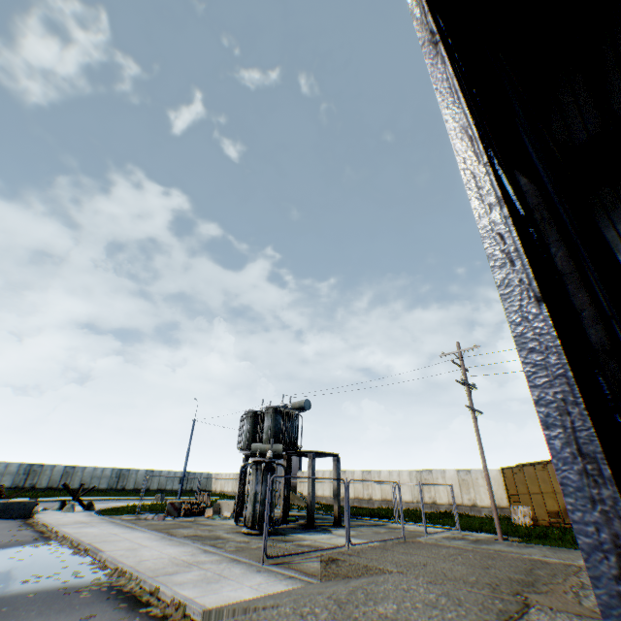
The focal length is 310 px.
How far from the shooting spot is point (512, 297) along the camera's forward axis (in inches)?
80.6

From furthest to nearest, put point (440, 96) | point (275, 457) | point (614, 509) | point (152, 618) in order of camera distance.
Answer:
point (275, 457) → point (152, 618) → point (440, 96) → point (614, 509)

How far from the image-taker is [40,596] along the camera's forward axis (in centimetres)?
634

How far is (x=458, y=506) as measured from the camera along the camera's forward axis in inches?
1107

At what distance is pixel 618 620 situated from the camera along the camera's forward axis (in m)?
1.29

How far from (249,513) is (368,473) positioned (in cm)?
2554

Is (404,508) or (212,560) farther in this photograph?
(404,508)

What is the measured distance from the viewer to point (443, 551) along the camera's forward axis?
817 centimetres

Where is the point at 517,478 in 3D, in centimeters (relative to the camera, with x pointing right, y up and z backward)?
(1414, -1149, -2119)

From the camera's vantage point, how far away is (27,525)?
15.3 m

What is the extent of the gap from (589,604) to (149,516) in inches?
833

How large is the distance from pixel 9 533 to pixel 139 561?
31.8 ft

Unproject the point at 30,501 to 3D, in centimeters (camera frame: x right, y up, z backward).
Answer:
(-1665, -1134, -1847)

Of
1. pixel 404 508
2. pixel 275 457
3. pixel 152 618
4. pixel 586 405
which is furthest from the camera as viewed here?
pixel 404 508

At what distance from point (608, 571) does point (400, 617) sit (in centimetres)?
379

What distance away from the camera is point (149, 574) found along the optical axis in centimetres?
724

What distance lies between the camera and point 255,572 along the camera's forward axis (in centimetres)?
767

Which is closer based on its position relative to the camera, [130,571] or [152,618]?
[152,618]

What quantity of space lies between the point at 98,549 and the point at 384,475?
30.4 meters

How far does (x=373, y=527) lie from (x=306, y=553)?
28.9 feet

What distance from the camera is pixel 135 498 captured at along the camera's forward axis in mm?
36781

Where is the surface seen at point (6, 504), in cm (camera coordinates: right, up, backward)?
(-1724, -1097, -1759)

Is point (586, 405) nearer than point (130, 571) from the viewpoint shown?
Yes
